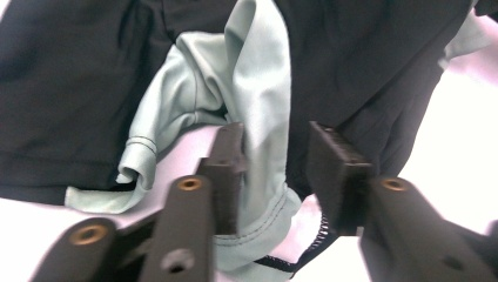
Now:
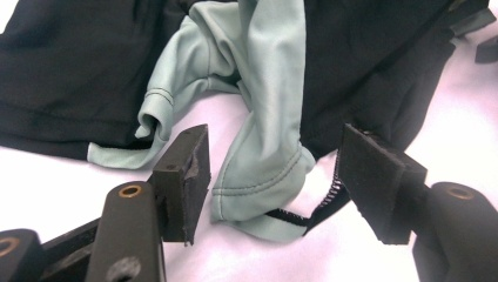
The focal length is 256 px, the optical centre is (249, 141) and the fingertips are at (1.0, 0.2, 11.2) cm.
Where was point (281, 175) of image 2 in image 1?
[265, 224]
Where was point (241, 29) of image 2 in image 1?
[228, 63]
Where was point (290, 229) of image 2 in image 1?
[277, 275]
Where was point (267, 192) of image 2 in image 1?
[251, 243]
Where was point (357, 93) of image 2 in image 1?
[345, 130]
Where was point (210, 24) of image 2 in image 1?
[197, 58]
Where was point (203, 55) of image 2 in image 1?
[190, 90]
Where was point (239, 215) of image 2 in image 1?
[225, 266]
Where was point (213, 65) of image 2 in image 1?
[199, 100]
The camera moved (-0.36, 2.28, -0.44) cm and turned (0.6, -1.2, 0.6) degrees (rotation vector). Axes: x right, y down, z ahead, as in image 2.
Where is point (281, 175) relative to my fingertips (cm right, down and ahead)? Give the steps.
In image 1: (265, 224)
Lens distortion: small
Corrected for the turn = (265, 224) rotated by (-0.6, 1.2, -0.6) degrees = (271, 227)
Shift in y = 227 − 175 = 52 px
Pixels from centre = 227 − 141 = 86 px
Depth = (focal length × move down − pixels from centre × move ahead) / shift = (256 × 2.28 − 86 × (-0.44)) / 52 = (583.68 − (-37.84)) / 52 = 621.52 / 52 = 12.0 cm
Right of the camera = (x − centre x) × depth / focal length = (281 − 249) × 12.0 / 256 = 1.5 cm
Down from the camera = (y − centre y) × depth / focal length = (175 − 141) × 12.0 / 256 = 1.6 cm
Offset = (right, down, depth) − fingertips = (1.5, 1.6, 12.0) − (1.0, 0.2, 11.2) = (0.5, 1.4, 0.8) cm
If I closed now, would that point be between the fingertips? maybe
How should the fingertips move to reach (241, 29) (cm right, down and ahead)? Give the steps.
In image 1: (228, 63)
Lens distortion: small
Corrected for the turn = (228, 63) rotated by (-0.6, 1.2, -0.6) degrees = (233, 66)
Shift in y = 66 − 29 = 37 px
Pixels from centre = 66 − 141 = -75 px
Depth = (focal length × move down − pixels from centre × move ahead) / shift = (256 × 2.28 − (-75) × (-0.44)) / 37 = (583.68 − 33) / 37 = 550.68 / 37 = 14.9 cm
Right of the camera = (x − centre x) × depth / focal length = (241 − 249) × 14.9 / 256 = -0.5 cm
Down from the camera = (y − centre y) × depth / focal length = (29 − 141) × 14.9 / 256 = -6.5 cm
Offset = (right, down, depth) − fingertips = (-0.5, -6.5, 14.9) − (1.0, 0.2, 11.2) = (-1.5, -6.7, 3.7) cm
If I closed now, would that point be between the fingertips? no
